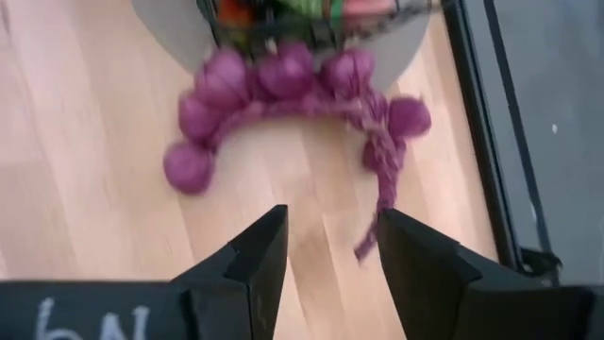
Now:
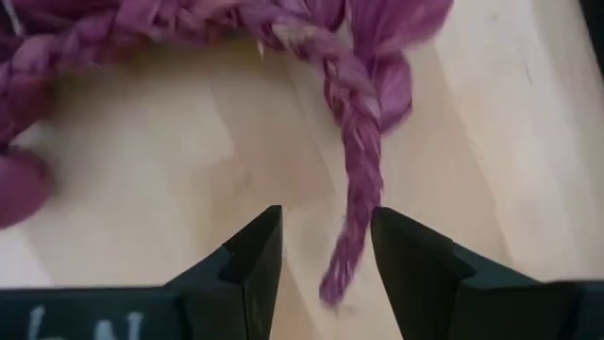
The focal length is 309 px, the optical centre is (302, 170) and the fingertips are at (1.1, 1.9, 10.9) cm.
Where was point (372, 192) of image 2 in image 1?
[392, 200]
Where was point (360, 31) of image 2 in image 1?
[393, 128]
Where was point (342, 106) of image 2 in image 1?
[381, 159]
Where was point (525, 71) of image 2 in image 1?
[448, 158]
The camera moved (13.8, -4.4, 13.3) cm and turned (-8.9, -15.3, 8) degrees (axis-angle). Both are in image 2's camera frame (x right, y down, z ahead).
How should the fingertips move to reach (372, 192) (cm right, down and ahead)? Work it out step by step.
Same point in image 1: (392, 200)
Lens distortion: small
With the camera's turn undone = (392, 200) rotated by (8.9, 15.3, -8) degrees = (492, 132)
Parallax in x = 492 - 372 = 120 px
Pixels from centre = 492 - 302 = 190 px
Depth = (focal length * move right - pixels from centre * move ahead) / parallax = (309 * 13.8 - 190 * 13.3) / 120 = (4264.2 - 2527) / 120 = 1737.2 / 120 = 14.5 cm
Right of the camera = (x - centre x) * depth / focal length = (372 - 302) * 14.5 / 309 = 3.3 cm
Down from the camera = (y - centre y) * depth / focal length = (192 - 170) * 14.5 / 309 = 1.0 cm
Offset = (right, down, depth) - fingertips = (3.3, 1.0, 14.5) - (1.1, 1.9, 10.9) = (2.2, -0.9, 3.6) cm
Is that point where the fingertips would close? no
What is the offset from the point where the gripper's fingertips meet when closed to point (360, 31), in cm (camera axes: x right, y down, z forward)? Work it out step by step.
Same point in image 1: (393, 128)
Lens distortion: small
With the camera's turn undone = (393, 128) rotated by (8.9, 15.3, -8) degrees = (487, 48)
Parallax in x = 487 - 360 = 127 px
Pixels from centre = 487 - 302 = 185 px
Depth = (focal length * move right - pixels from centre * move ahead) / parallax = (309 * 13.8 - 185 * 13.3) / 127 = (4264.2 - 2460.5) / 127 = 1803.7 / 127 = 14.2 cm
Right of the camera = (x - centre x) * depth / focal length = (360 - 302) * 14.2 / 309 = 2.7 cm
Down from the camera = (y - centre y) * depth / focal length = (31 - 170) * 14.2 / 309 = -6.4 cm
Offset = (right, down, depth) - fingertips = (2.7, -6.4, 14.2) - (1.1, 1.9, 10.9) = (1.6, -8.3, 3.3) cm
Is that point where the fingertips would close? no
